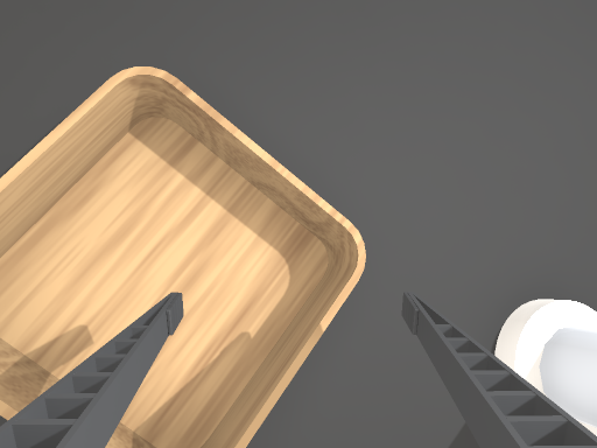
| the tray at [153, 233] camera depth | 208 millimetres. |
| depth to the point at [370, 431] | 224 millimetres. |
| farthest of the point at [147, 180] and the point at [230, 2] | The point at [230, 2]. |
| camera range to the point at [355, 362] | 228 millimetres. |
